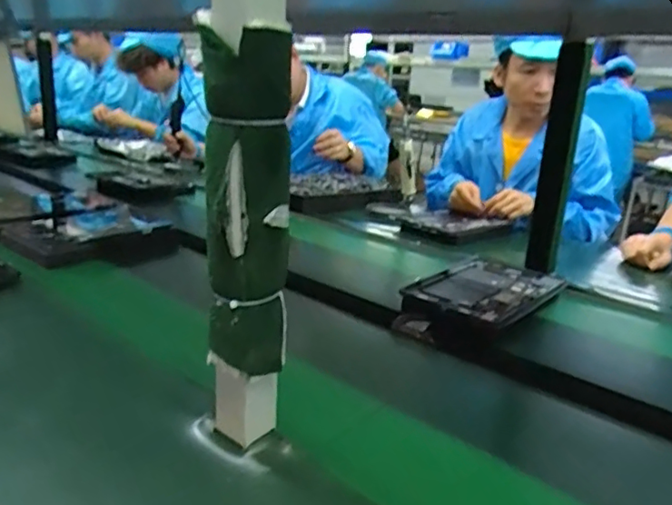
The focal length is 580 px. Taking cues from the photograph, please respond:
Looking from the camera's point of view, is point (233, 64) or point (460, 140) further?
point (460, 140)

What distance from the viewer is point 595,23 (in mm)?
891

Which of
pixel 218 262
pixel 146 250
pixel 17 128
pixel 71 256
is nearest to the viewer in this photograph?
pixel 218 262

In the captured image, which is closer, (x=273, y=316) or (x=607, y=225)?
(x=273, y=316)

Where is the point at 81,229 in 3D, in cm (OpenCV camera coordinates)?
(-56.0, -5.1, 127.5)

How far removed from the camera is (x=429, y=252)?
1323mm

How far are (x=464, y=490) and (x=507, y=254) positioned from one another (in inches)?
37.07

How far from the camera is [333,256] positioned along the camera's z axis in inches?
51.98

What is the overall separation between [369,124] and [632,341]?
1.156 m

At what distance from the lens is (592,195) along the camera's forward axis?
1402 mm

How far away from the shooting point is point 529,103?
1.367m

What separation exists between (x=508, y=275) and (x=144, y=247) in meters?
0.663

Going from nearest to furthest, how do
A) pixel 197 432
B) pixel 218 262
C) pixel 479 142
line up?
pixel 218 262, pixel 197 432, pixel 479 142

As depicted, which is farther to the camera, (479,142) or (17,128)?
(17,128)

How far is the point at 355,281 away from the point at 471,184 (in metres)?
0.373

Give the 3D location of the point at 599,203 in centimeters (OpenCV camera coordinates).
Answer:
(64.3, -11.8, 141.4)

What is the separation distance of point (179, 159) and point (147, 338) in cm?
102.2

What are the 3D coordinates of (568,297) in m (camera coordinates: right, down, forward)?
(0.374, 0.072, 0.936)

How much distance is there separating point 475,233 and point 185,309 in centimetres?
66.3

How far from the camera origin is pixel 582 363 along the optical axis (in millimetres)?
921

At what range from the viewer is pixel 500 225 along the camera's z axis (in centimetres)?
135.3

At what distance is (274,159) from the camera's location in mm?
450

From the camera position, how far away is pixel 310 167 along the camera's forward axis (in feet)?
5.388
